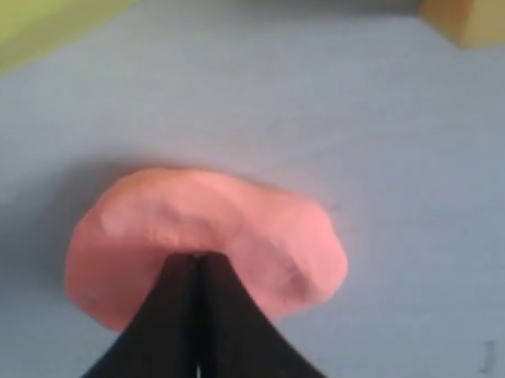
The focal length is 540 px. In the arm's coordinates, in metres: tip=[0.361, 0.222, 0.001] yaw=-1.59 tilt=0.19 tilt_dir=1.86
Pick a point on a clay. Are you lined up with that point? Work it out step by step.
Clay: at (277, 238)
Going straight down, the gripper lands at: (213, 241)
Offset right in the picture ≈ 0.016 m
Offset up in the picture ≈ 0.012 m
Picture right, in the arm's axes = (cos(yaw), sin(yaw)) = (cos(-1.59), sin(-1.59)) = (-0.019, -1.000)
Picture up, in the arm's axes = (-sin(yaw), cos(yaw)) = (1.000, -0.019)
Move = offset right · picture right + offset up · picture up = 0.016 · (-0.019, -1.000) + 0.012 · (1.000, -0.019) = (0.012, -0.016) m
Target = tip + move = (0.361, 0.222) + (0.012, -0.016) = (0.373, 0.206) m
Distance to move = √(0.012² + (-0.016)²) = 0.02000 m
Lined up (within 0.02 m)? 0.02000 ≥ 0.02, so no
